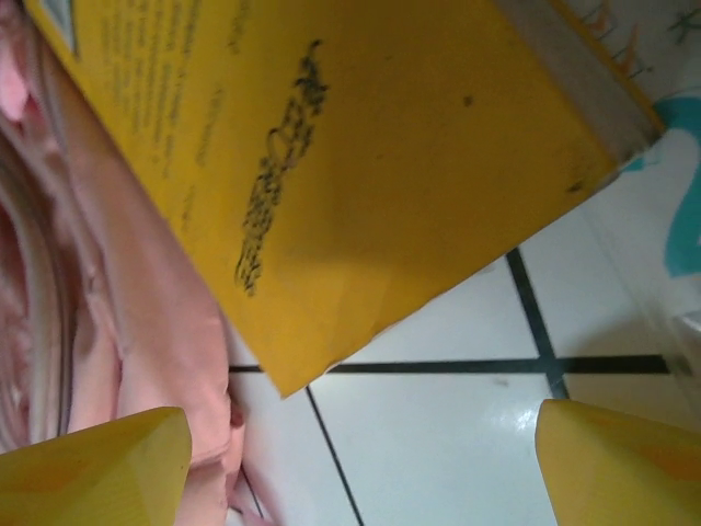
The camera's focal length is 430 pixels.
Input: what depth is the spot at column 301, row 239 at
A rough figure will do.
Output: 111 mm.
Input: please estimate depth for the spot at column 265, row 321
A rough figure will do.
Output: 143 mm.
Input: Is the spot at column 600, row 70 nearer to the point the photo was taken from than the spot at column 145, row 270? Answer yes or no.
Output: Yes.
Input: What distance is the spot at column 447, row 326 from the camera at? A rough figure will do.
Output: 112 mm.
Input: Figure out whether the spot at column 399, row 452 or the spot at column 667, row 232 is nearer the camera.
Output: The spot at column 667, row 232.
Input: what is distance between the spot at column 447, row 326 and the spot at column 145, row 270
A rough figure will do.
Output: 134 mm.
